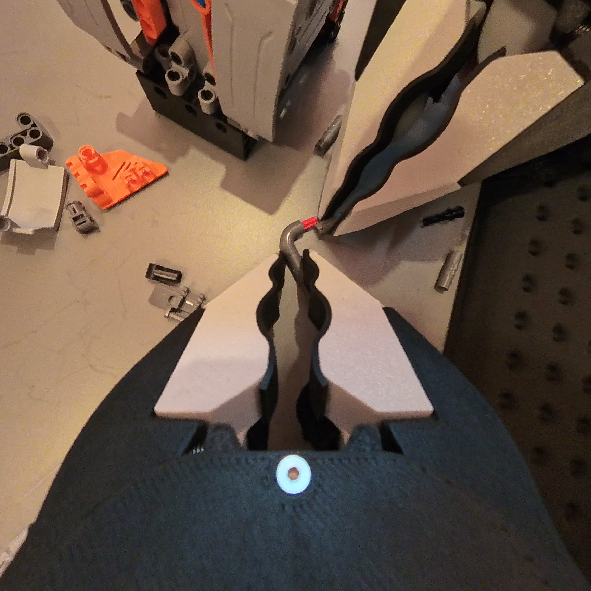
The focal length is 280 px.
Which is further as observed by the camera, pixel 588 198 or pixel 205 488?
pixel 588 198

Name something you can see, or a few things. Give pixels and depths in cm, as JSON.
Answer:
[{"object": "black mat", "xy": [553, 310], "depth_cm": 15.3}, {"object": "pale grey-beige worktop", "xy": [56, 328], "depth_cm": 13.6}]

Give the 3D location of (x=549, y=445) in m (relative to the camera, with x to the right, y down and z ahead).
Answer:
(0.132, 0.078, 0.148)

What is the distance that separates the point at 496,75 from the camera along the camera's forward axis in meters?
0.088

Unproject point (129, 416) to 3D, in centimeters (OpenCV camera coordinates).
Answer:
(-3.8, 2.7, 6.4)

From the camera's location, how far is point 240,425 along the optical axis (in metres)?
0.072

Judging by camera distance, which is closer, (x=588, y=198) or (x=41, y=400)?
(x=41, y=400)

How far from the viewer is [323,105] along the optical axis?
0.162 m

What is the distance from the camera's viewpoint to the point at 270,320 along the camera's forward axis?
10.6 cm

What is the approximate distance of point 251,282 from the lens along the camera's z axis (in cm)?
10.7

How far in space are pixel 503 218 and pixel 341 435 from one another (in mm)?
153

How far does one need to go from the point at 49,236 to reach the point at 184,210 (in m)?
0.066

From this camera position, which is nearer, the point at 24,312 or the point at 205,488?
the point at 205,488

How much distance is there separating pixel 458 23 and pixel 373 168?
75 millimetres

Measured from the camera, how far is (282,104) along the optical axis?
15.8 centimetres

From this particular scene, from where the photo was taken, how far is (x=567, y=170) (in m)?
0.160

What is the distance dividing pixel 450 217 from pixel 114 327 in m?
0.196

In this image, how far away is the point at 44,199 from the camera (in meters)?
0.136
